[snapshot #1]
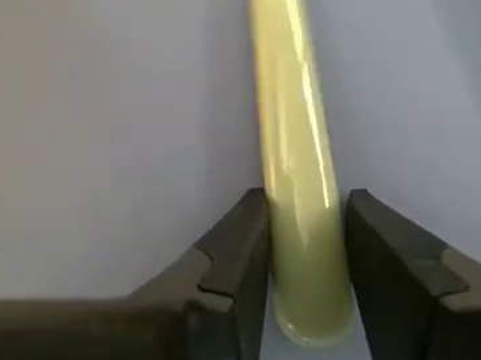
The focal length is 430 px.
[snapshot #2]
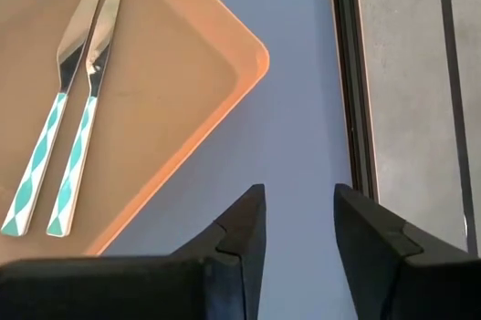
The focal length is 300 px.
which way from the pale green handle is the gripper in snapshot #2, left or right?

right

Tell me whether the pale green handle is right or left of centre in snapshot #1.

right

